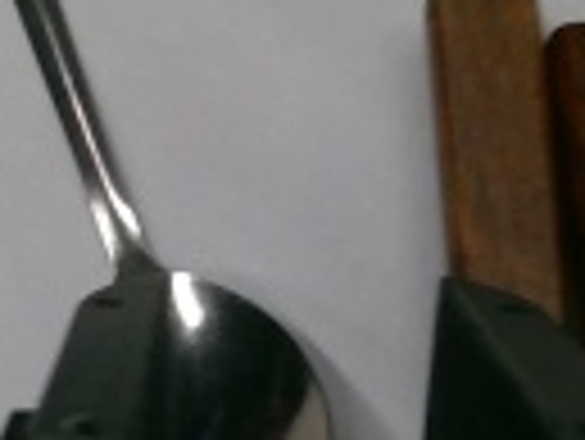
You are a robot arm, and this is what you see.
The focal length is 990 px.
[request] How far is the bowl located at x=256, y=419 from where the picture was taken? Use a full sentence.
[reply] In camera coordinates, the bowl located at x=256, y=419 has a depth of 11.3cm.
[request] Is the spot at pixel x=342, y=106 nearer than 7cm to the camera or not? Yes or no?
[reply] no
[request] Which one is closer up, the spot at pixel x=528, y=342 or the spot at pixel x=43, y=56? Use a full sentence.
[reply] Of the spot at pixel x=528, y=342 and the spot at pixel x=43, y=56, the shallower in depth is the spot at pixel x=528, y=342.
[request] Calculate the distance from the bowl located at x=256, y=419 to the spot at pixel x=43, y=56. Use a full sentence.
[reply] The distance from the bowl located at x=256, y=419 to the spot at pixel x=43, y=56 is 8.2cm.
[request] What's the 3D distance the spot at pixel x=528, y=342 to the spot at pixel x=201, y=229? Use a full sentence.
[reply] The straight-line distance between the spot at pixel x=528, y=342 and the spot at pixel x=201, y=229 is 6.8cm.
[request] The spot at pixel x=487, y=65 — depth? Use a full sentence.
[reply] The distance from the camera to the spot at pixel x=487, y=65 comes out to 14.1cm.
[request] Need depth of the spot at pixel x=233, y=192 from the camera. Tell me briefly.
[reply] The spot at pixel x=233, y=192 is at a depth of 14.9cm.
